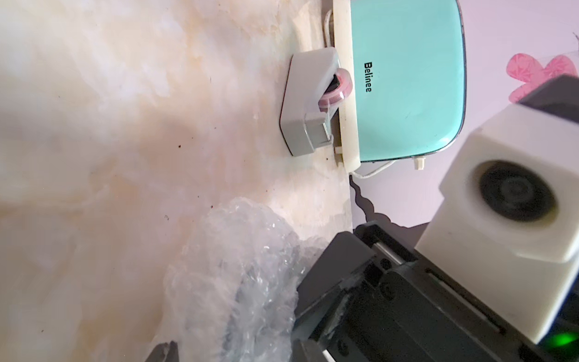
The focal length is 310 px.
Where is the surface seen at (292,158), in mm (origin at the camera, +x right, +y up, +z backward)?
(1, 24, -361)

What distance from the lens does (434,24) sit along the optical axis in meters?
0.51

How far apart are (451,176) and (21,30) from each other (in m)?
0.15

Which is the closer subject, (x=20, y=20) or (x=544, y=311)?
(x=20, y=20)

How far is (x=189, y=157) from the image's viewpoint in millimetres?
177

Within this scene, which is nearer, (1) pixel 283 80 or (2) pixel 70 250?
(2) pixel 70 250

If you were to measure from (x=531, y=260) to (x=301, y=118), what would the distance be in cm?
22.7

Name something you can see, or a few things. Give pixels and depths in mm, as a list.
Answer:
- bowl (230, 314): 110 mm

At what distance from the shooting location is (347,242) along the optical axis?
6.21 inches

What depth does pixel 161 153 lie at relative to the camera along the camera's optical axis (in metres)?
0.15

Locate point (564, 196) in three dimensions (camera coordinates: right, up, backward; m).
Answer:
(0.071, -0.004, -0.097)

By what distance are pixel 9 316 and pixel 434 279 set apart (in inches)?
6.29

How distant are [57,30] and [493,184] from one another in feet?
0.52

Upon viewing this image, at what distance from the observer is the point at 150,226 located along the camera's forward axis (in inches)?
5.68

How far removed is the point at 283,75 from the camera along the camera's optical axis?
1.136ft

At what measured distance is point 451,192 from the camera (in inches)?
4.48

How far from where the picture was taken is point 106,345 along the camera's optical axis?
11.8 centimetres

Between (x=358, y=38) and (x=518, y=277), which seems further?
(x=358, y=38)
